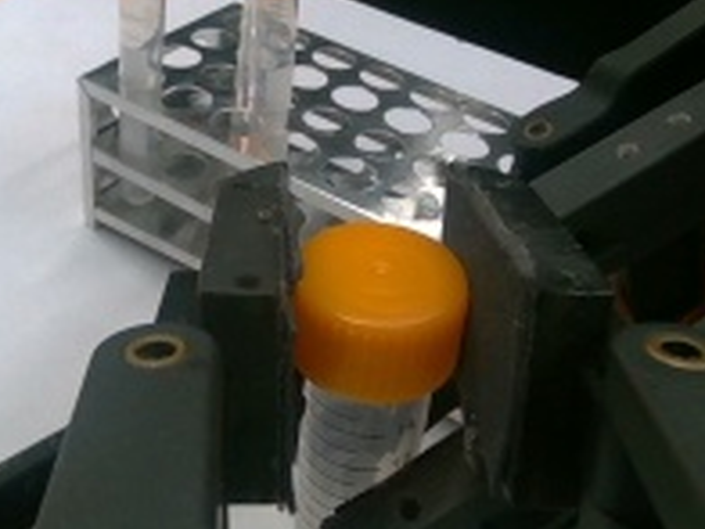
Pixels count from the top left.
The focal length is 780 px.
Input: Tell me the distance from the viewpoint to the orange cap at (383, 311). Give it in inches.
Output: 3.6 inches
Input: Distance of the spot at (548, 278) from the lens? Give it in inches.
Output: 3.1 inches
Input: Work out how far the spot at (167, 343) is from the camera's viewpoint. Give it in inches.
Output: 2.8 inches
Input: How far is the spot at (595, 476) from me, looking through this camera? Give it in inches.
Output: 3.1 inches
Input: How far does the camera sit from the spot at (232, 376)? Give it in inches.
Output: 3.1 inches
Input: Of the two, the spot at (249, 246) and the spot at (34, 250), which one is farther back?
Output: the spot at (34, 250)
